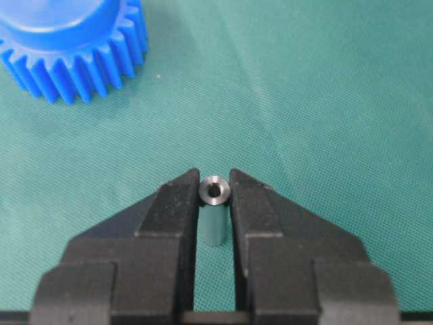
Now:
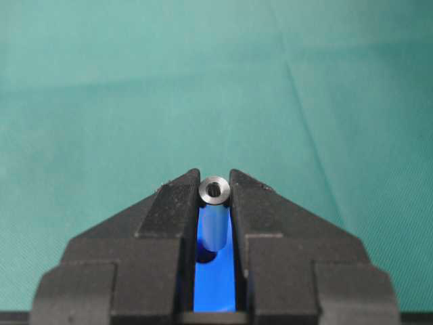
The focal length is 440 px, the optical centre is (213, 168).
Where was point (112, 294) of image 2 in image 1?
on the gripper
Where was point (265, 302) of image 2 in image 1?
on the gripper
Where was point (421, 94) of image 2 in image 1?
out of view
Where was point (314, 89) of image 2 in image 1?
out of view
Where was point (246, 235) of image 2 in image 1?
on the gripper
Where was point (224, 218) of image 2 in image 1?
moved
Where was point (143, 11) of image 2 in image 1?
out of view
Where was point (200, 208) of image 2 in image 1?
moved
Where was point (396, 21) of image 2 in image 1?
out of view
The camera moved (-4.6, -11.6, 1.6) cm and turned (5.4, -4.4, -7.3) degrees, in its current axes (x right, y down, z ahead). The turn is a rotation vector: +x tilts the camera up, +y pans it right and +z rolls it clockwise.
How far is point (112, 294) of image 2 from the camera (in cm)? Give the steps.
In image 1: it moves with the camera, so can't triangulate
Depth by eye ≈ 7.8 cm
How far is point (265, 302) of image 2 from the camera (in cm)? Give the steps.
In image 1: it moves with the camera, so can't triangulate
Depth by eye ≈ 7.8 cm
